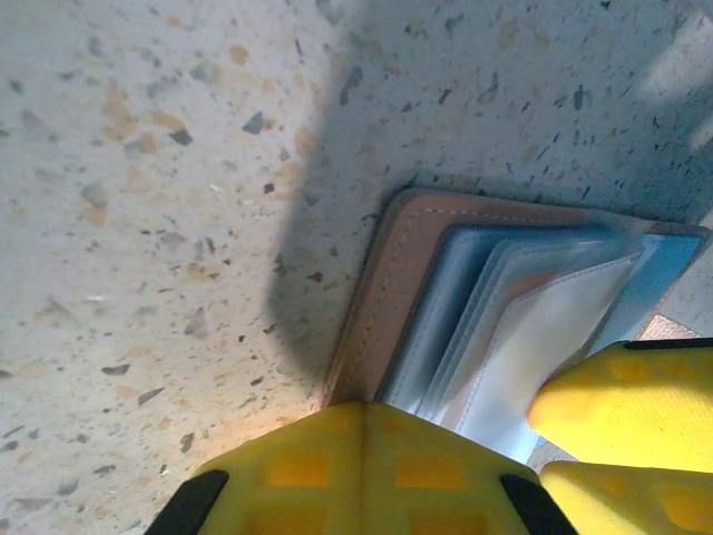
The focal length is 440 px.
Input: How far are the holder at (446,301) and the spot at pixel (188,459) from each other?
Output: Roughly 0.054 metres.
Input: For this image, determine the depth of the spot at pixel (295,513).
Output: Roughly 0.058 metres.
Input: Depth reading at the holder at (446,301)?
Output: Roughly 0.082 metres.
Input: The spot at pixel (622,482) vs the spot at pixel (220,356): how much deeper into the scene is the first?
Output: Roughly 0.027 metres.
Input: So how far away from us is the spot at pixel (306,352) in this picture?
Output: Roughly 0.078 metres.
